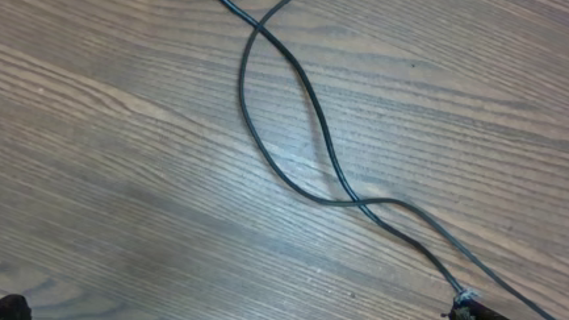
1. At what distance from the camera does the spot at <74, 282> appear, in inches? Number only.
12.8
2. At what distance from the camera does the spot at <168, 20> appear, in inches? Number only.
13.9
3. At what distance from the camera does the spot at <129, 58> appear, in inches? Number only.
13.6
4. At what distance from the camera does the spot at <527, 7> appear, in inches? Number only.
16.3
5. At what distance from the camera does the spot at <523, 236> appear, in inches? Number only.
15.7
6. At what distance from the camera does the spot at <29, 274> appear, in inches? Number only.
12.6
7. In this picture, how far from the camera is the spot at <112, 59>, in inches? Number only.
13.5
